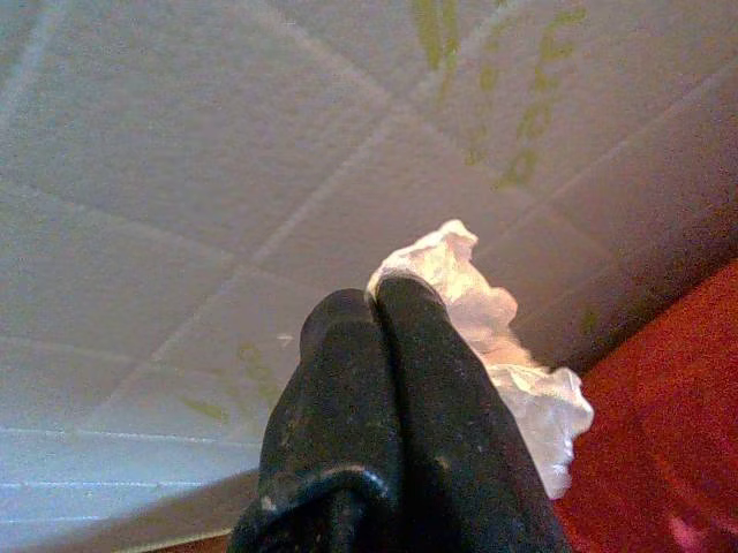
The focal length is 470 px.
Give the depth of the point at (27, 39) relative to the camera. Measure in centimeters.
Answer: 14.6
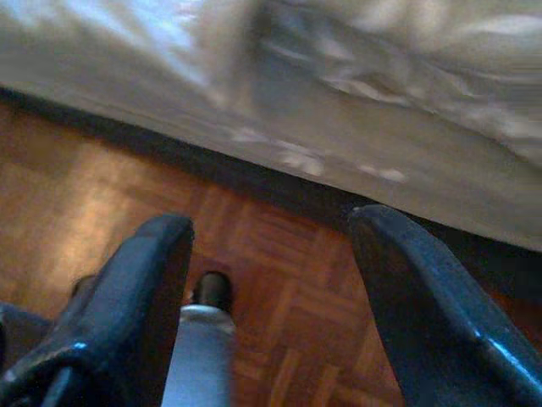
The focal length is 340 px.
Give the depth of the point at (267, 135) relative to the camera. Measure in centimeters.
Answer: 34.2
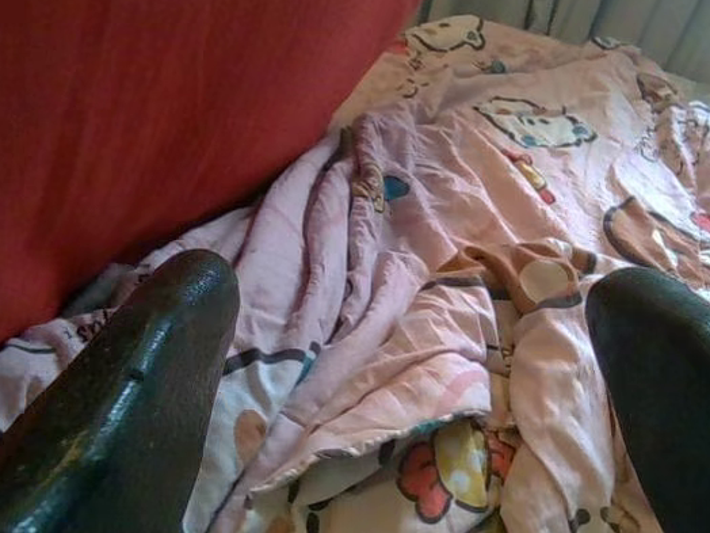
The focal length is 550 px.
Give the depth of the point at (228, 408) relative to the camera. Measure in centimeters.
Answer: 36.0
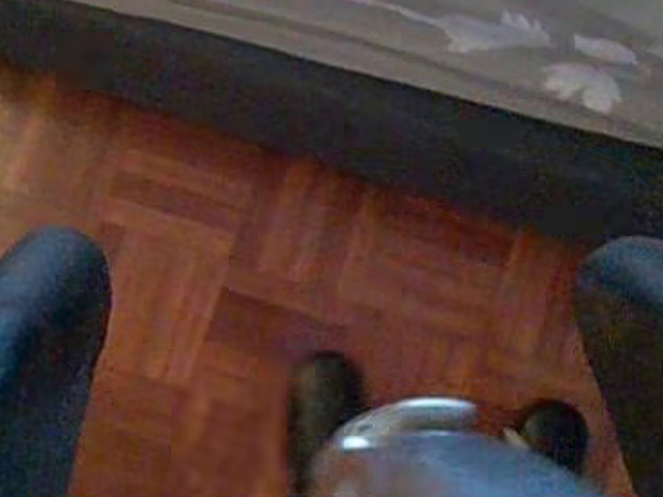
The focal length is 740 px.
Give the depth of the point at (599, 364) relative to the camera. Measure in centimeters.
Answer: 10.2
